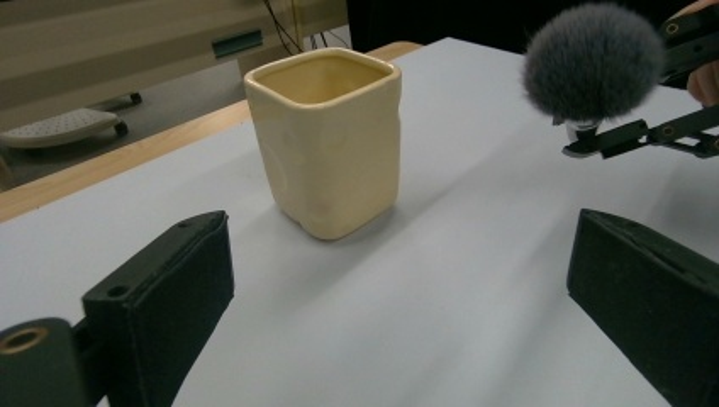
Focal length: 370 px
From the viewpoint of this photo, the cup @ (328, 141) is 21.1 centimetres away.
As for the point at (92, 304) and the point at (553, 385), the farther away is the point at (553, 385).
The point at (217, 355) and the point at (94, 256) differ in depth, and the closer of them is the point at (217, 355).
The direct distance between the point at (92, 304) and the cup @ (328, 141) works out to 16.4 centimetres.
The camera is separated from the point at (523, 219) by 28.1 centimetres.
